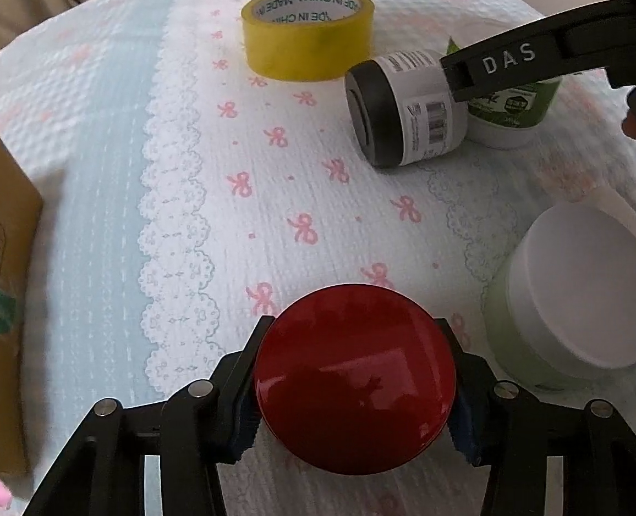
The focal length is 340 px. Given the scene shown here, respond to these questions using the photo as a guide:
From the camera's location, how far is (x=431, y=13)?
26.8cm

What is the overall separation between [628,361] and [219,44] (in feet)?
1.090

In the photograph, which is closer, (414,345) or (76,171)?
(414,345)

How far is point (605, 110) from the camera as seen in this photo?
20.0cm

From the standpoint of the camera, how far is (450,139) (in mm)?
149

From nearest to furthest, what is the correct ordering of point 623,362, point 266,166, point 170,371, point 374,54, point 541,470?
point 541,470
point 623,362
point 170,371
point 266,166
point 374,54

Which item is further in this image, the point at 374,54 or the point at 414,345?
the point at 374,54

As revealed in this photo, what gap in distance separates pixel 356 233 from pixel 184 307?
81 mm

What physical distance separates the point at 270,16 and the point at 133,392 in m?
0.269

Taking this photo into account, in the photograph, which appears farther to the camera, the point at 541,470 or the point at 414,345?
the point at 414,345

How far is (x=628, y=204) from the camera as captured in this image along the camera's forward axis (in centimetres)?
15.4

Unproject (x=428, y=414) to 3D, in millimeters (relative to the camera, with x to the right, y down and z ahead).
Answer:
(28, 41, 79)

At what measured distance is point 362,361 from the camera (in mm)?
88

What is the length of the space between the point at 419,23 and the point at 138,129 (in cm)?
25.9

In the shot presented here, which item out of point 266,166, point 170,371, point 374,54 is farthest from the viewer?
point 374,54

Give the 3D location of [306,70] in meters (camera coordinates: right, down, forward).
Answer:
(-0.010, -0.123, 0.200)

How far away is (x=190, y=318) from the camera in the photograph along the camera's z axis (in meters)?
0.132

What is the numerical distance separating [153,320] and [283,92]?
0.156 meters

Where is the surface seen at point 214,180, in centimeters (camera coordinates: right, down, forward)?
(-5.3, -3.9, 16.5)

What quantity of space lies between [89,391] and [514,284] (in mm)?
178

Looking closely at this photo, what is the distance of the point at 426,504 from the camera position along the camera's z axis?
94 millimetres

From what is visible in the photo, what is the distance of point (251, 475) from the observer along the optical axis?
0.103 meters

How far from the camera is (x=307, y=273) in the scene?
14.0 centimetres
